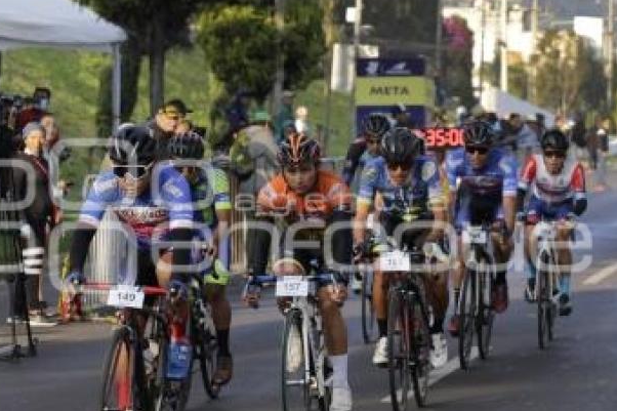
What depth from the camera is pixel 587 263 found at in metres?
22.2

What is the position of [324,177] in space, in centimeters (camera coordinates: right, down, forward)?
(9, -16, 1024)

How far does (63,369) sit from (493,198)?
12.2ft

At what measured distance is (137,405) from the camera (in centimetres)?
864

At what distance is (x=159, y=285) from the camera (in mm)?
9379

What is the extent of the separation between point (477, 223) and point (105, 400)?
20.8ft

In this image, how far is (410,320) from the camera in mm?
10955

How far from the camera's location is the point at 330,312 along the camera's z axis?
9879 millimetres

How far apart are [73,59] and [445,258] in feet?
157

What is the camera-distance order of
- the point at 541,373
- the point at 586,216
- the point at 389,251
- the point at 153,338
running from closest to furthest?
the point at 153,338 < the point at 389,251 < the point at 541,373 < the point at 586,216

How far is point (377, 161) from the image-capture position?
38.3ft

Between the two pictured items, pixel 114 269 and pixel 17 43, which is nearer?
pixel 114 269

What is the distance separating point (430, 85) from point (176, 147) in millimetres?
26470

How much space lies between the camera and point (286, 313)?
9.56 metres

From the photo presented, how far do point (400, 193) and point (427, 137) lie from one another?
25.0 ft

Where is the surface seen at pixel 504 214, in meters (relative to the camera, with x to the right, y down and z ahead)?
(1.53, 0.07, 13.99)

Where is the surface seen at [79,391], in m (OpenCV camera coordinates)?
(-1.50, 1.22, 11.70)

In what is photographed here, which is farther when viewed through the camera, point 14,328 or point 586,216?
point 586,216

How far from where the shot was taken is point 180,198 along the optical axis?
927cm

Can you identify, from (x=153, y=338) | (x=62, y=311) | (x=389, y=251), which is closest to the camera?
(x=153, y=338)

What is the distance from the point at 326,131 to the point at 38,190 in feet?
106

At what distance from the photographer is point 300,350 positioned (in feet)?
31.2

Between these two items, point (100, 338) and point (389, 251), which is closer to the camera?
point (389, 251)
